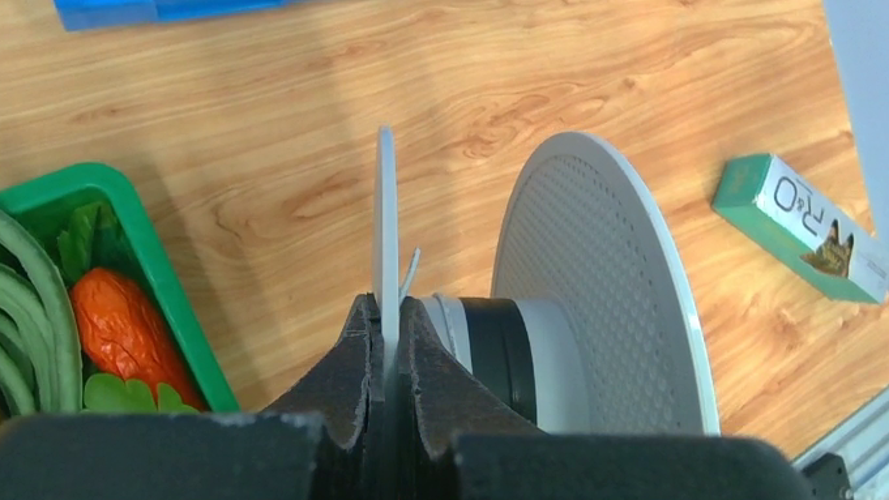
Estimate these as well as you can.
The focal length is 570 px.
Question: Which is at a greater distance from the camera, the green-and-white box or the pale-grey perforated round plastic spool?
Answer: Out of the green-and-white box and the pale-grey perforated round plastic spool, the one further from the camera is the green-and-white box.

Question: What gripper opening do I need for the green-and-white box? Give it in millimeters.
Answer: Measured across, the green-and-white box comes to 60 mm.

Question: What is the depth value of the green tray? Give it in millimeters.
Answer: The distance between the lens and the green tray is 239 mm.

